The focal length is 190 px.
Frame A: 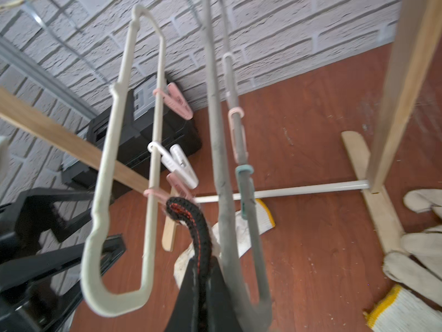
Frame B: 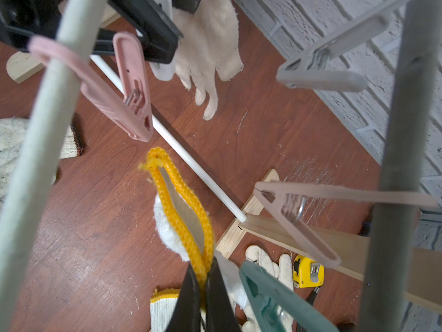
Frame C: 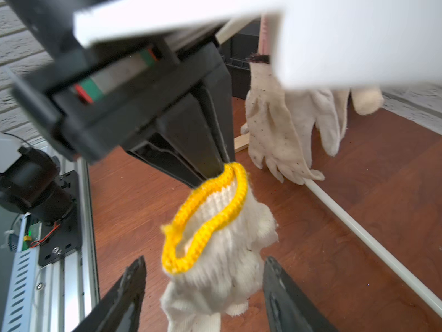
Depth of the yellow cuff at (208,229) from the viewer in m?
0.088 metres
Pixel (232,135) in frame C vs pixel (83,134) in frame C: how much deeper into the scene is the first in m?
0.047 metres
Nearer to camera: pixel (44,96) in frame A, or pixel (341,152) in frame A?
Pixel (341,152) in frame A
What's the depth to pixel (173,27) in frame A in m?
0.459 metres
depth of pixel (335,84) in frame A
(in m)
0.490 metres
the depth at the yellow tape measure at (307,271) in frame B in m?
0.368 metres
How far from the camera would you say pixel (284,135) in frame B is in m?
0.411 metres
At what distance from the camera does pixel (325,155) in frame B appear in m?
0.450 metres
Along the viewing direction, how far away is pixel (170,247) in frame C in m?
0.087 metres
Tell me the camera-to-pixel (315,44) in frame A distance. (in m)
0.486 metres
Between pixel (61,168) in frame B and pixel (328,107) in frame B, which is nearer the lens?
Pixel (61,168) in frame B
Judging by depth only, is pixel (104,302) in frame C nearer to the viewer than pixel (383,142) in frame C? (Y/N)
Y
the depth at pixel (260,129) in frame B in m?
0.392 metres
